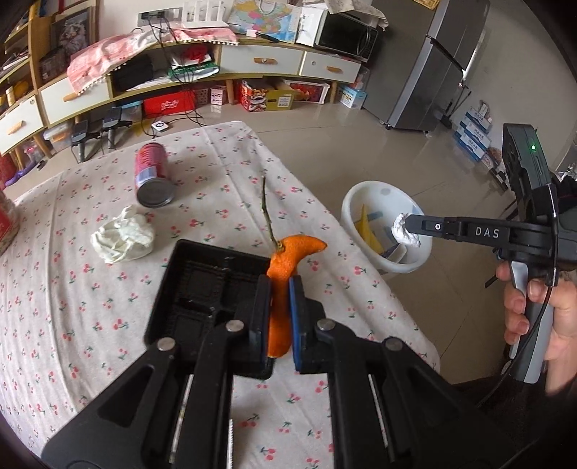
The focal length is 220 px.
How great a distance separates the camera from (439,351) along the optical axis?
51.3 centimetres

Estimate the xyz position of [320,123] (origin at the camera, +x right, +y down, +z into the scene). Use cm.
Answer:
(23.6, -59.1, 116.1)

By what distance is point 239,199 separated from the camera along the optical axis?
292 millimetres

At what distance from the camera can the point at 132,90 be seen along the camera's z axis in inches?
28.41

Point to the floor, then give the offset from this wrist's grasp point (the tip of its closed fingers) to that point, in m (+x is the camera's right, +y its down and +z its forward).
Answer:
(325, 144), offset (0.226, -0.440, 0.894)

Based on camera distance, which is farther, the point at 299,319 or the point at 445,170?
the point at 445,170

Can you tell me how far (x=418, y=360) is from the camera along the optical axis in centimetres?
5.3

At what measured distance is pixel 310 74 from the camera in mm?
1103

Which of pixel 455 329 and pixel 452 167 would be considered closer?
pixel 455 329

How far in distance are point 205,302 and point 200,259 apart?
0.160 ft

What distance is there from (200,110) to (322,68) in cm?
77.3

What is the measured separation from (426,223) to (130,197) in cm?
35.6

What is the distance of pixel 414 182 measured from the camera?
3.397 feet

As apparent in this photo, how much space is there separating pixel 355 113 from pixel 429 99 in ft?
2.143

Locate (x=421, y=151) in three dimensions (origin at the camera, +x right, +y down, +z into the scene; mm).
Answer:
(1068, -565, 1344)

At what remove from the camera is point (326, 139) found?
105.9 cm

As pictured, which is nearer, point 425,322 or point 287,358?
point 287,358

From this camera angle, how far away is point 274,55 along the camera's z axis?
0.914 meters
